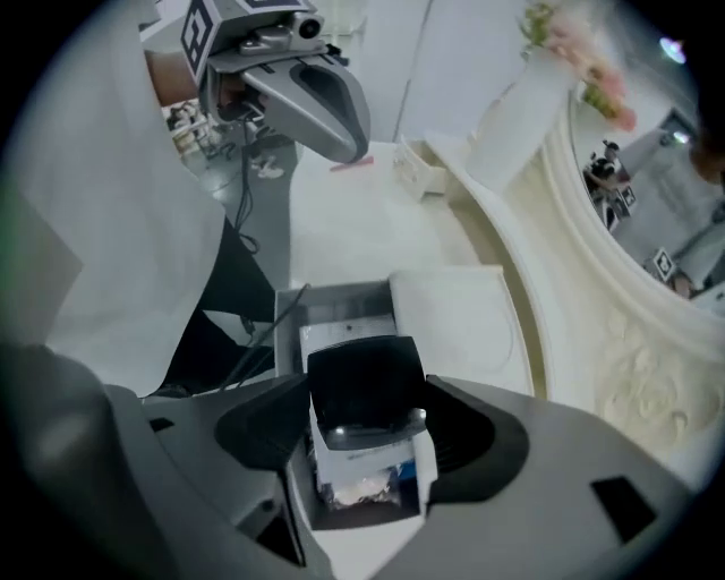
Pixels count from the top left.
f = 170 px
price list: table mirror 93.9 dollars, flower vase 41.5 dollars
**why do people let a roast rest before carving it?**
so it keeps more of its juices

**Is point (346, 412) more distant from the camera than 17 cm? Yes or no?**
No.

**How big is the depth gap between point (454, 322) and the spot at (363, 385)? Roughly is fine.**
6 cm.

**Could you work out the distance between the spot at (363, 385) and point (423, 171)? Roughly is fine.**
34 cm.

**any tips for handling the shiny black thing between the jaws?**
keep a gentle but steady grip and move it slowly so it doesn't slip or get scratched.

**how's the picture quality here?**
it's a bit soft and blurry, with dark rounded corners from the wide lens.

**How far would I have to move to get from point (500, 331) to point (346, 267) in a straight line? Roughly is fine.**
20 cm.

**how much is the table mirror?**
93.9 dollars

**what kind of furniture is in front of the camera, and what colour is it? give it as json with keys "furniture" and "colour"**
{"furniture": "dressing table with a mirror", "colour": "white"}

